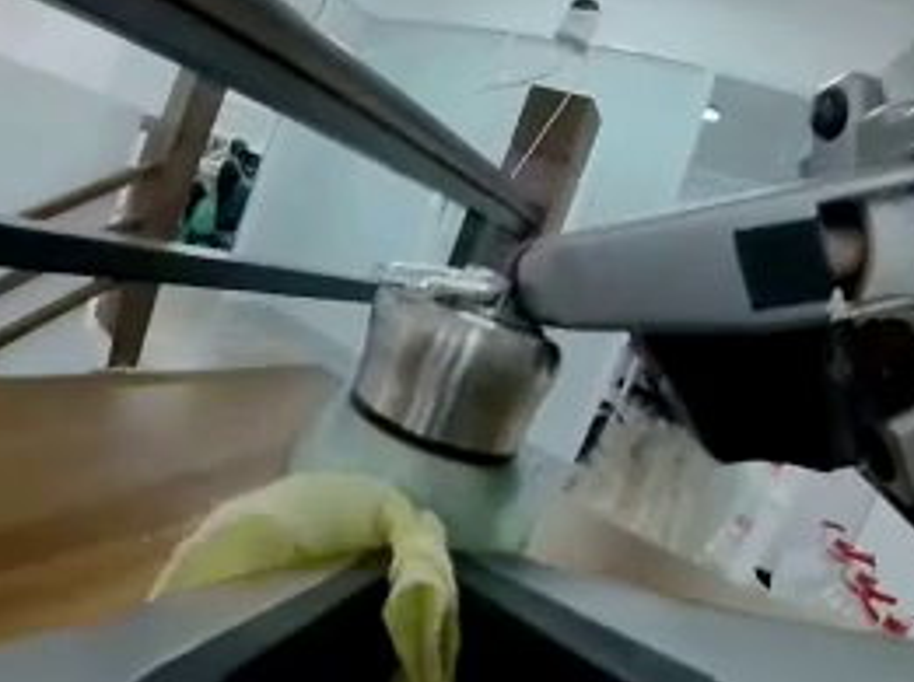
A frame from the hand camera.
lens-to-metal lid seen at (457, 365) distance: 0.13 m
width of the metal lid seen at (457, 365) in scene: 0.05 m
